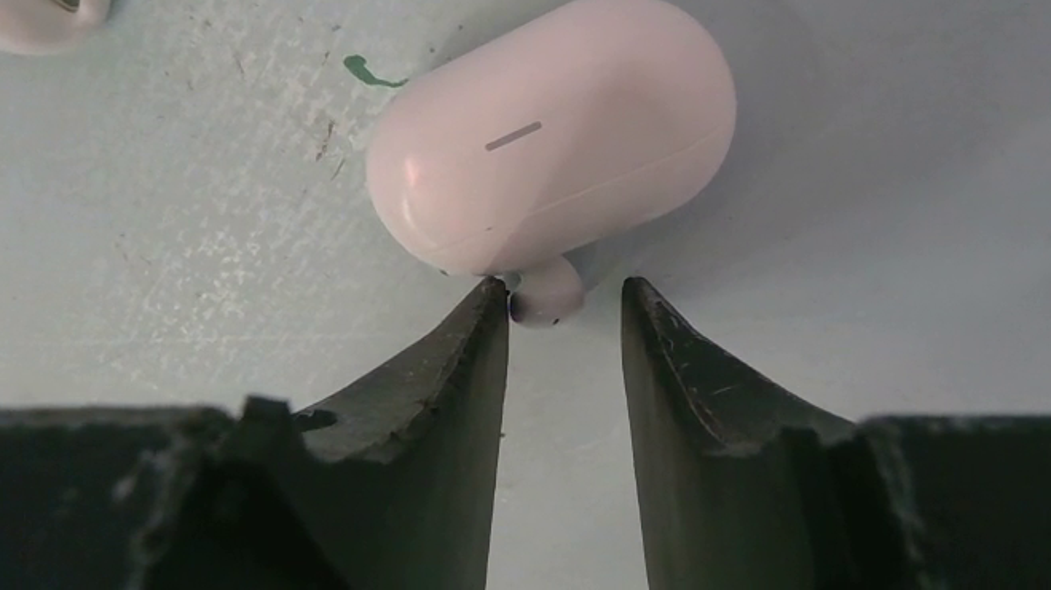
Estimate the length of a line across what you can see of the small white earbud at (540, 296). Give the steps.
Physical size ≈ 1.5 cm
Edges: (510, 310), (579, 279)
Apparent size = √((579 − 510)² + (310 − 279)²) = 76 px
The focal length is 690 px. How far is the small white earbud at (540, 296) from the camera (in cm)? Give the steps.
Depth = focal length × physical size ÷ apparent size = 690 × 1.5 ÷ 76 = 13.6 cm
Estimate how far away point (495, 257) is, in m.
0.122
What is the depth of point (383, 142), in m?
0.118
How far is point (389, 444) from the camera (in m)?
0.064
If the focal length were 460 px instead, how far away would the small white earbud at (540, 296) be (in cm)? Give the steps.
Depth = focal length × physical size ÷ apparent size = 460 × 1.5 ÷ 76 = 9.1 cm
